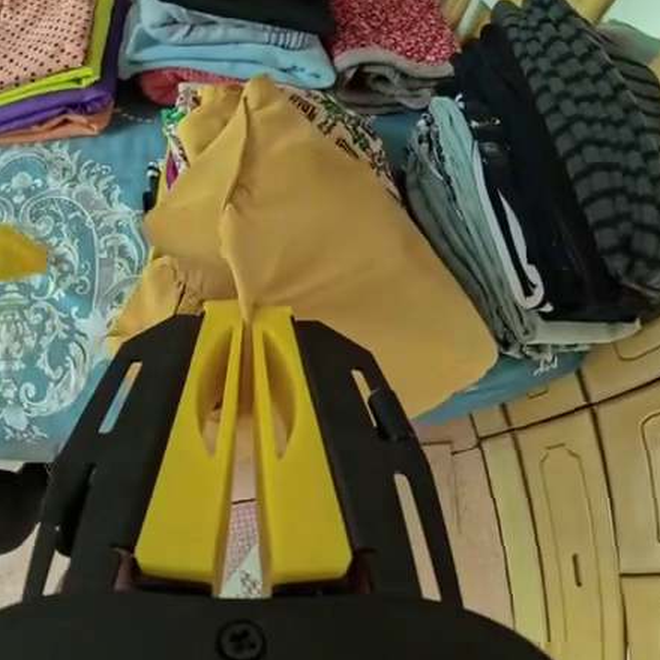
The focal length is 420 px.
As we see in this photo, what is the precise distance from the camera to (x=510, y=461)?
112.3cm

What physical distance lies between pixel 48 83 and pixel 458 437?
128.2 cm

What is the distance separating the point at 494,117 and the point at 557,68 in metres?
0.119

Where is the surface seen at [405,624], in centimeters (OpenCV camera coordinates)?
(1.2, 4.0, 5.0)

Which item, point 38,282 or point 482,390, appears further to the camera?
point 482,390

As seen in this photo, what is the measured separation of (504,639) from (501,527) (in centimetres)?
132.0

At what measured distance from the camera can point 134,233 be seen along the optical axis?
1.747ft

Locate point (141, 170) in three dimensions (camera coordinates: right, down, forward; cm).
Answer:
(-28.6, -25.1, 58.0)

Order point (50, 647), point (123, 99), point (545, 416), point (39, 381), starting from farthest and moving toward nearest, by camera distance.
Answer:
point (545, 416)
point (123, 99)
point (39, 381)
point (50, 647)

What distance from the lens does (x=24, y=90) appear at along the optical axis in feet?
1.488

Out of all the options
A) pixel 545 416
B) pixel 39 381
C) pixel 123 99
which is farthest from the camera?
pixel 545 416

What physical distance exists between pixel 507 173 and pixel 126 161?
0.561 meters

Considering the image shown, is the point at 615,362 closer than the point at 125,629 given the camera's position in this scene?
No

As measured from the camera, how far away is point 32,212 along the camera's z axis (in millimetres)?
491

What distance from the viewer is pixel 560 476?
0.978 m

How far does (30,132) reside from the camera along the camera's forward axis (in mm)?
515

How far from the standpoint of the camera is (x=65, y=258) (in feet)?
1.585

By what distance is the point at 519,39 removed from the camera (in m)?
0.449

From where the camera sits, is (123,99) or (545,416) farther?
(545,416)

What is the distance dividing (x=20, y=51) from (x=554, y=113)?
0.758 meters

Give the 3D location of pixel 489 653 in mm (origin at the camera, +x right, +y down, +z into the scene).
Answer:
(25, 44, 48)

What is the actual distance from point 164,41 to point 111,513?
71.7cm

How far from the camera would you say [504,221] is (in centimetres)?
52.9
